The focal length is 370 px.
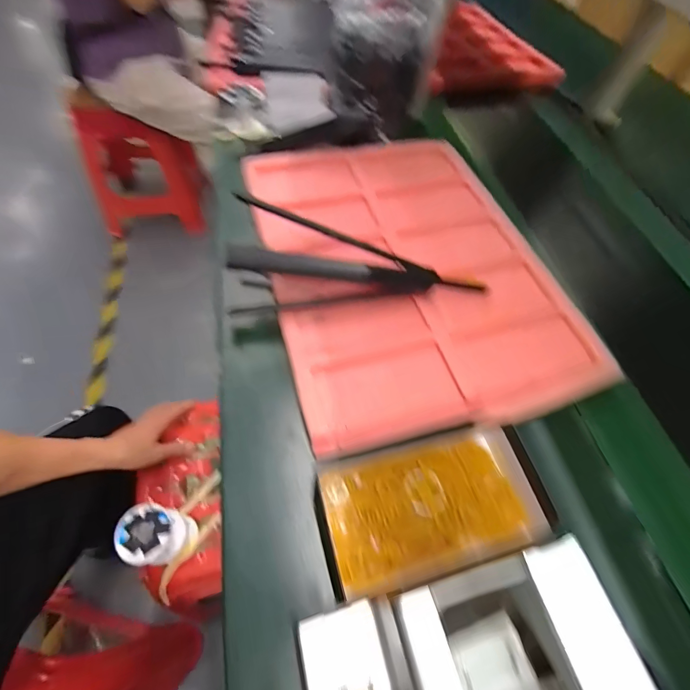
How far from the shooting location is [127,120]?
1.097 meters

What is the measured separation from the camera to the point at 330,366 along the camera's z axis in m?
0.427

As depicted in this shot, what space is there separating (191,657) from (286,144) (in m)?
1.012

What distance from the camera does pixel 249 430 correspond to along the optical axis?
429 millimetres

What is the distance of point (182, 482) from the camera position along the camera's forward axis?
60.3cm

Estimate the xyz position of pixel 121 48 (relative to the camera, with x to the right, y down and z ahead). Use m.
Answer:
(-0.624, -0.826, 1.035)

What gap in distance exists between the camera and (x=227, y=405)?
0.447 metres

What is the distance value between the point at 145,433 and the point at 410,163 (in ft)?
2.073

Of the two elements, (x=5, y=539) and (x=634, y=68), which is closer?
(x=5, y=539)

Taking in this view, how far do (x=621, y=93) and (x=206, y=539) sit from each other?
45.47 inches

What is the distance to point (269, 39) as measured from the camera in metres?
0.804

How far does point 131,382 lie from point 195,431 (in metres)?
0.885

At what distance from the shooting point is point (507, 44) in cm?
96.2

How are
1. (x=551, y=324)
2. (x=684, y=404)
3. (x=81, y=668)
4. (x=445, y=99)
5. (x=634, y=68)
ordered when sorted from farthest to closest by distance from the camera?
(x=445, y=99), (x=634, y=68), (x=684, y=404), (x=81, y=668), (x=551, y=324)

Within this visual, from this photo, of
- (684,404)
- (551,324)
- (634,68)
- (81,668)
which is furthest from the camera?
(634,68)

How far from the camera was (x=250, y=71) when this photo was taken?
0.736 meters

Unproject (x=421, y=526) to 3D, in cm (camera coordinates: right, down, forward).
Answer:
(6.9, 16.3, 33.4)

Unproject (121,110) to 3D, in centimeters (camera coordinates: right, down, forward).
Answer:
(-64.6, -67.6, 107.2)

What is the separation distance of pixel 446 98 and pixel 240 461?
974 millimetres

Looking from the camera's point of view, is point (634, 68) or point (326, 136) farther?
point (634, 68)

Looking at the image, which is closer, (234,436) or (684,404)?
(234,436)

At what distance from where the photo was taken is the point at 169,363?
1.380 m

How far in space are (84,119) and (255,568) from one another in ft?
4.440
